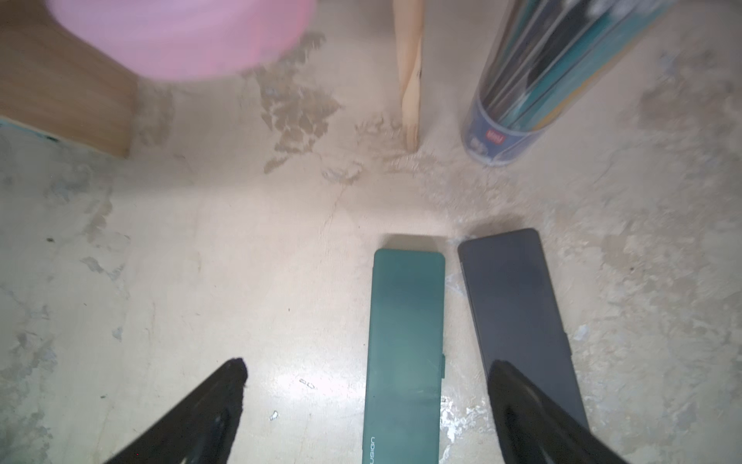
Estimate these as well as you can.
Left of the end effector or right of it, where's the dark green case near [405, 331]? Right, as far as I can tell.
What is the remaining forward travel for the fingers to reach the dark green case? Approx. 123 millimetres.
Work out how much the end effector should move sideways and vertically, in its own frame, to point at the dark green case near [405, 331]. You'd move 37 millimetres to the right and 106 millimetres down.
